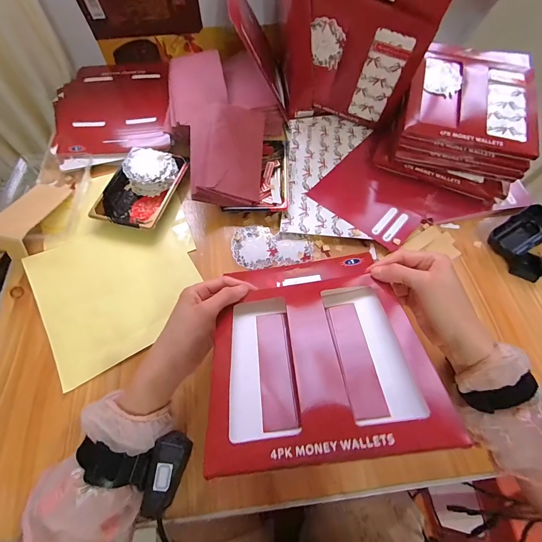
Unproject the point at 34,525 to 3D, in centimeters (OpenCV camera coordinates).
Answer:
(-20.0, 21.5, 25.9)

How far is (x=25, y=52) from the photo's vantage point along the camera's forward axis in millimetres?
587

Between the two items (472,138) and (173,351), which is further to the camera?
(472,138)

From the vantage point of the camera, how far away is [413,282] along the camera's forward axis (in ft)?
1.024

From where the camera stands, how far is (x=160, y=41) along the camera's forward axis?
27.09 inches

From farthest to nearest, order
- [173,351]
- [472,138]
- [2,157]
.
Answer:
1. [2,157]
2. [472,138]
3. [173,351]

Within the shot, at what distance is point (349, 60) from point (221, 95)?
0.749 ft

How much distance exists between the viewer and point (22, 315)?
0.434 meters

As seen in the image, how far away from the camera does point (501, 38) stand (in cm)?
82.8

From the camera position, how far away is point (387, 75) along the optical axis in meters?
0.494

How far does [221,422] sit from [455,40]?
0.975 meters

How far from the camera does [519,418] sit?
0.282 meters

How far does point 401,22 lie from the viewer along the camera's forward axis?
0.440m

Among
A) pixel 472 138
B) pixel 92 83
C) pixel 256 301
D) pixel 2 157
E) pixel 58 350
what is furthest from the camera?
pixel 2 157

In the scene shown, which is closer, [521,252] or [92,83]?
[521,252]

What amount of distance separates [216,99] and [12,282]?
17.54 inches

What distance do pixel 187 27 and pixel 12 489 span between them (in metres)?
0.844

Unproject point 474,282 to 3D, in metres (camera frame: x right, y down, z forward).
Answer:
(0.296, 0.016, 0.447)

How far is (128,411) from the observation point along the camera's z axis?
30.0cm

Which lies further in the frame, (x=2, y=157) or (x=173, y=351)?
(x=2, y=157)

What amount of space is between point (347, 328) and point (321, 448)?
4.84 inches

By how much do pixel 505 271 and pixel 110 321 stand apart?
0.580m

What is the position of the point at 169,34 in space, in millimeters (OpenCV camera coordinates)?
(-223, -522, 677)
